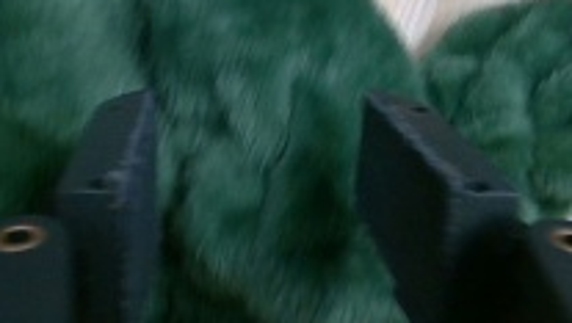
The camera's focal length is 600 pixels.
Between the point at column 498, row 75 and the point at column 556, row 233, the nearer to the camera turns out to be the point at column 556, row 233.
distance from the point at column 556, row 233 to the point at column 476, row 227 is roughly 0.3 inches
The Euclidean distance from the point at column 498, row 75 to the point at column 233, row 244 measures 3.9 inches.
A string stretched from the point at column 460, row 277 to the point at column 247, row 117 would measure 2.1 inches.
